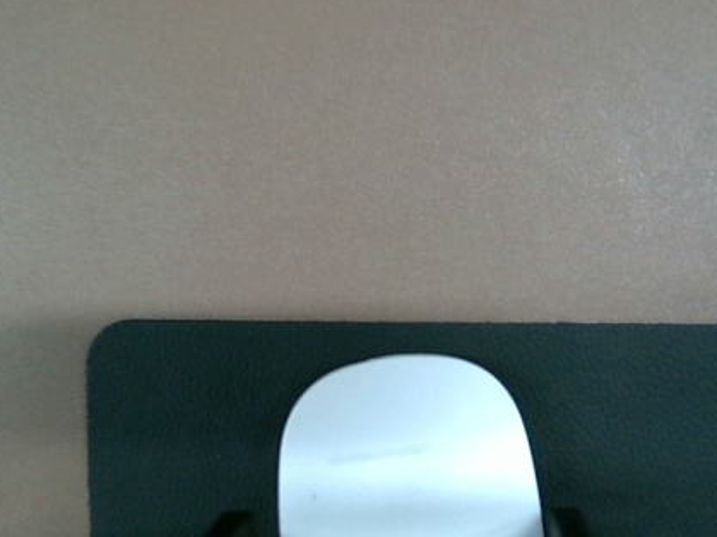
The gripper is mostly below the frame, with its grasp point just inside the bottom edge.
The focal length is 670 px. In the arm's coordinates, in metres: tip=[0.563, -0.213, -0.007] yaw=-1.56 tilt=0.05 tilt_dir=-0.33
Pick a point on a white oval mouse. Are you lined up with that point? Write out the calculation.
White oval mouse: at (406, 459)
Spot straight below the gripper: (403, 535)
Gap right in the picture: about 0.002 m
Gap up in the picture: about 0.023 m
Picture right, in the arm's axes = (cos(yaw), sin(yaw)) = (cos(-1.56), sin(-1.56)) = (0.011, -1.000)
Picture up, in the arm's axes = (-sin(yaw), cos(yaw)) = (1.000, 0.011)
Move = gap right * picture right + gap up * picture up = 0.002 * (0.011, -1.000) + 0.023 * (1.000, 0.011) = (0.023, -0.002) m
Goal = tip + move = (0.563, -0.213) + (0.023, -0.002) = (0.586, -0.215) m
Length of the move = sqrt(0.023^2 + (-0.002)^2) = 0.023 m
Lined up (within 0.02 m)? 0.023 >= 0.02, so no
